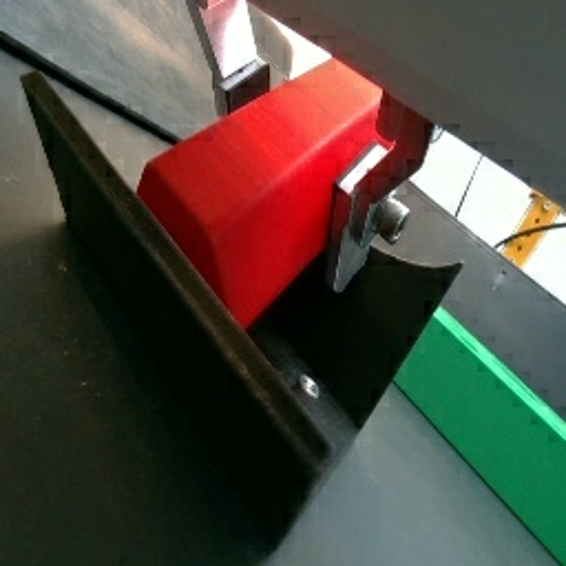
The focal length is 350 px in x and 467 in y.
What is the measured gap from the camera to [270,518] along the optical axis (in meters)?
0.084

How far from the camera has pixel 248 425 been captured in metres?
0.074

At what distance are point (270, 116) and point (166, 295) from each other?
0.181ft

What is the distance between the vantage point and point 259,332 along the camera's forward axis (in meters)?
0.155

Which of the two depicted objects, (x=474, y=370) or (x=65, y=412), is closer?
(x=65, y=412)

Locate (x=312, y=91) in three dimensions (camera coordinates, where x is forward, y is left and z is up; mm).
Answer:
(119, -13, 50)

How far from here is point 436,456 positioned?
21.3cm

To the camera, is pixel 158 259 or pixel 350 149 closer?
pixel 158 259

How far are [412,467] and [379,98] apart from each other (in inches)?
5.45

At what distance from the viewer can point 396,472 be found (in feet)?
0.539

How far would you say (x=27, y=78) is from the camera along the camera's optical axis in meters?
0.103

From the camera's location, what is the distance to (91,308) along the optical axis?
0.110 metres

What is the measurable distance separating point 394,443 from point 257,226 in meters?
0.139

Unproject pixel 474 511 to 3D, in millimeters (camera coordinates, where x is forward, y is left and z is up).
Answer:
(189, -109, -95)

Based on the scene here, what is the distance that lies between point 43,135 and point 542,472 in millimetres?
299

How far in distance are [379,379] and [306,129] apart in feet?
0.284

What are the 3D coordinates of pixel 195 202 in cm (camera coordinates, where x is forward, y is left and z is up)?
(8.8, 2.1, 1.5)

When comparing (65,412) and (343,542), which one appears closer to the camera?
(65,412)

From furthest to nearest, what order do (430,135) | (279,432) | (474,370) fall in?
(474,370), (430,135), (279,432)

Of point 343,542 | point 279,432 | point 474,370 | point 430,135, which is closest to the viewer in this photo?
point 279,432

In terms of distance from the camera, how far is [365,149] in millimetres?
119

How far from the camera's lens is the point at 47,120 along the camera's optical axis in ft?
0.328

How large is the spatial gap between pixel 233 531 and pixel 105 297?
0.235 feet
